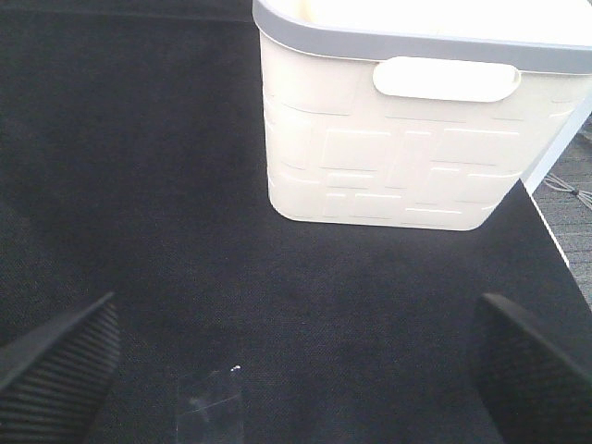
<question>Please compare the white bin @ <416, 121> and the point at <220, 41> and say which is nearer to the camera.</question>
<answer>The white bin @ <416, 121>.</answer>
